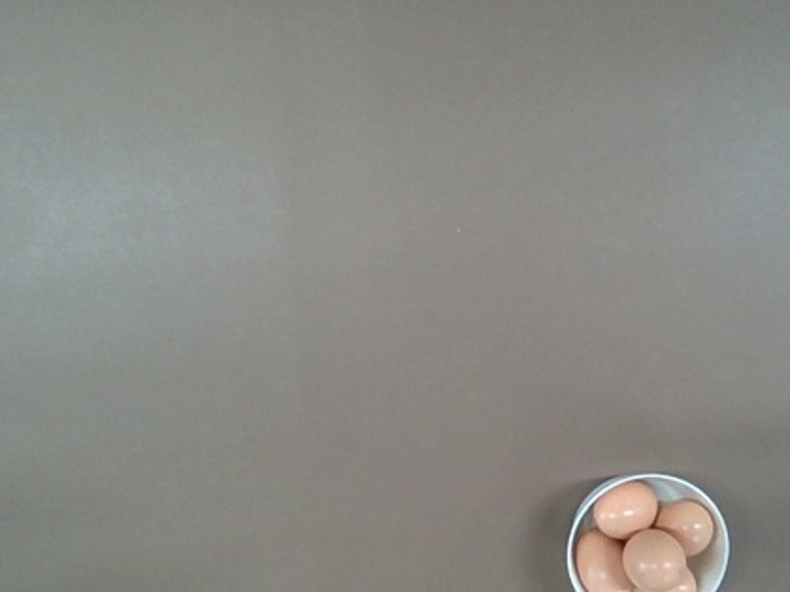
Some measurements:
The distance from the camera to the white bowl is 54.6 centimetres.
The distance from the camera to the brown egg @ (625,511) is 52.7 centimetres.
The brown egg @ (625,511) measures 3.5 centimetres across.
